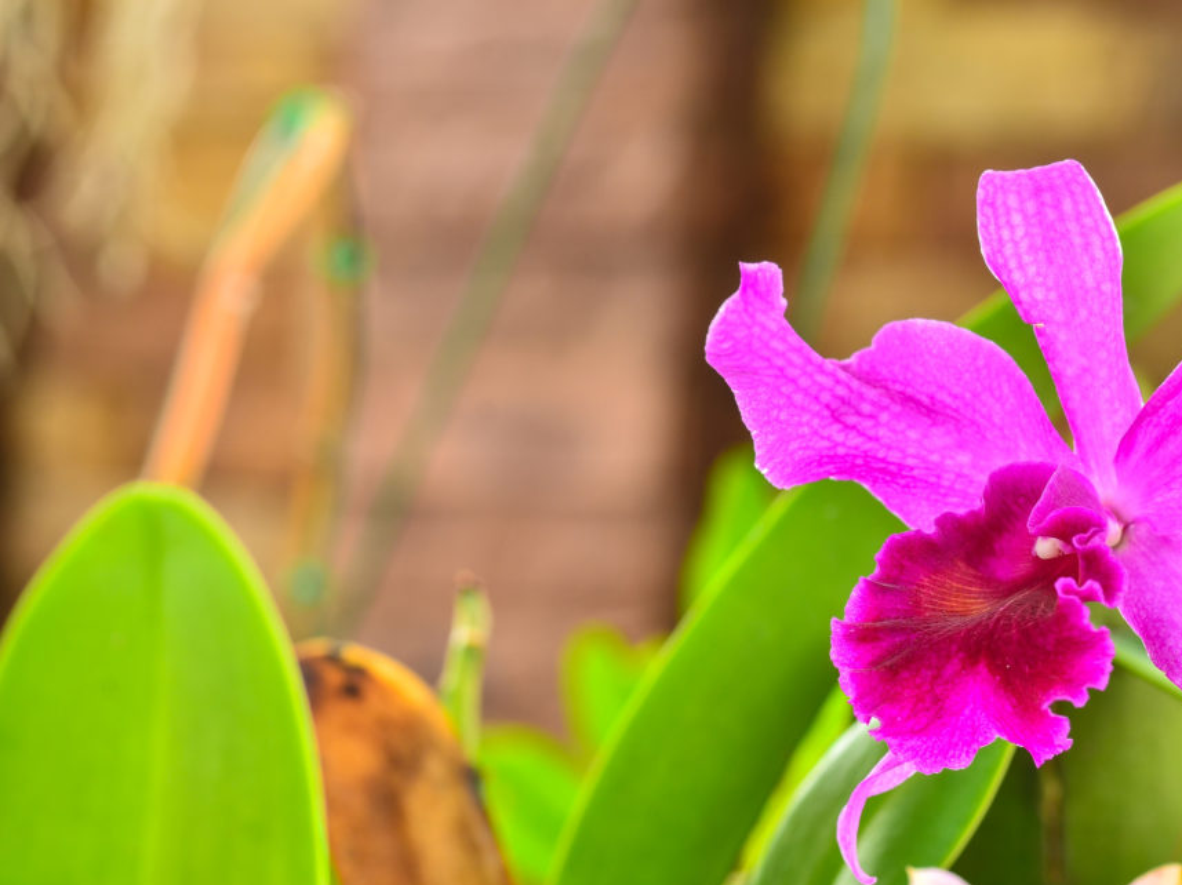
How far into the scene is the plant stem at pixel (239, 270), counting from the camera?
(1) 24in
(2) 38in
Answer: 1
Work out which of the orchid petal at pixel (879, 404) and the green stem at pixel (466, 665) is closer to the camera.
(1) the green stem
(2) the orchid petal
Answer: 2
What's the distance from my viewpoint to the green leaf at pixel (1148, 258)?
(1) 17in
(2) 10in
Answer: 1
